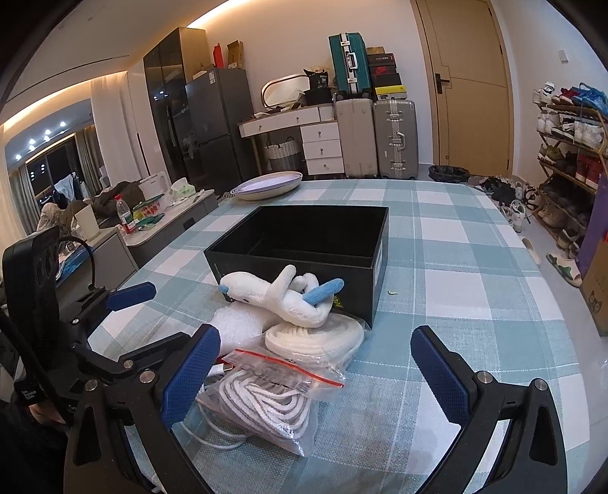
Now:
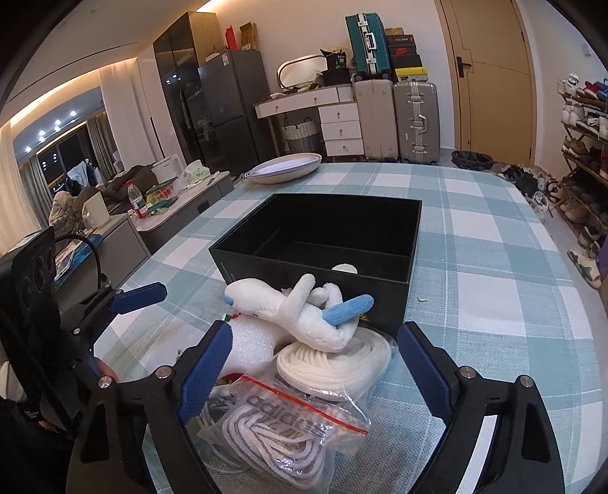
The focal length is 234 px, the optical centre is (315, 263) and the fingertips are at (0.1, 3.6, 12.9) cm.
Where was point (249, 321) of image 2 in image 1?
[241, 307]
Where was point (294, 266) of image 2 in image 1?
[278, 260]
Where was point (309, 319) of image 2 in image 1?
[291, 300]
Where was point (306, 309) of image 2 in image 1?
[289, 293]
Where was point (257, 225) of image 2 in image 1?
[245, 234]
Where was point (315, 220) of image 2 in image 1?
[296, 228]
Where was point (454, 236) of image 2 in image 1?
[423, 239]
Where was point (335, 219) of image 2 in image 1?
[313, 227]
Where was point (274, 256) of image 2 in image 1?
[261, 255]
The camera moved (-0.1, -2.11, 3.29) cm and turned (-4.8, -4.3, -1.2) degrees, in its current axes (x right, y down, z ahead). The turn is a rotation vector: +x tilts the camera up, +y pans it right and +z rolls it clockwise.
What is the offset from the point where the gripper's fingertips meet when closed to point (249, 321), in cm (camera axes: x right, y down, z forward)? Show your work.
Same point in image 1: (241, 307)
Lens distortion: small
Without the rotation = (241, 307) rotated by (4.8, 4.3, 1.2) degrees = (260, 285)
Parallax in y = 285 − 321 = -36 px
Pixels from centre = 285 − 263 = 22 px
Depth = (focal length × move down − pixels from centre × move ahead) ÷ parallax = (234 × (-2.11) − 22 × 3.29) ÷ (-36) = (-493.74 − 72.38) ÷ (-36) = -566.12 ÷ (-36) = 15.7 cm
Right of the camera ≈ -4.6 cm
Down from the camera ≈ 4.1 cm
From the fingertips = (right, down, depth) − fingertips = (-4.6, 4.1, 15.7) − (0.1, 3.6, 12.9) = (-4.7, 0.5, 2.8) cm
Between the fingers? no
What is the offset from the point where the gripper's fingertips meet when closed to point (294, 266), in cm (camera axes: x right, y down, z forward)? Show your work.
Same point in image 1: (278, 260)
Lens distortion: small
Without the rotation = (278, 260) rotated by (4.8, 4.3, 1.2) degrees = (296, 240)
Parallax in y = 240 − 266 = -26 px
Pixels from centre = 240 − 263 = -23 px
Depth = (focal length × move down − pixels from centre × move ahead) ÷ parallax = (234 × (-2.11) − (-23) × 3.29) ÷ (-26) = (-493.74 − (-75.67)) ÷ (-26) = -418.07 ÷ (-26) = 16.1 cm
Right of the camera = (x − centre x) × depth ÷ focal length = (294 − 315) × 16.1 ÷ 234 = -1.4 cm
Down from the camera = (y − centre y) × depth ÷ focal length = (266 − 263) × 16.1 ÷ 234 = 0.2 cm
From the fingertips = (right, down, depth) − fingertips = (-1.4, 0.2, 16.1) − (0.1, 3.6, 12.9) = (-1.5, -3.4, 3.2) cm
Between the fingers? no
